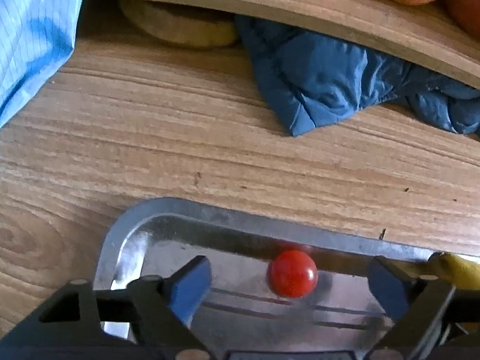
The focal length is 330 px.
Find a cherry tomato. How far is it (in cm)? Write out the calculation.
Position in the image: (291, 273)
Edge pixels: (291, 298), (293, 246)
Size in the image = sqrt((293 - 291)^2 + (298 - 246)^2) = 52 px
Real size: about 2.9 cm
Distance from the camera = focal length * real size / size in the image = 330 * 2.9 / 52 = 18.4 cm
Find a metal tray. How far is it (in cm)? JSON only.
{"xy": [126, 238], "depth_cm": 15.8}
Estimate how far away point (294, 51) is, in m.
0.204
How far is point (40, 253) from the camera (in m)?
0.154
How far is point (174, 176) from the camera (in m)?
0.193
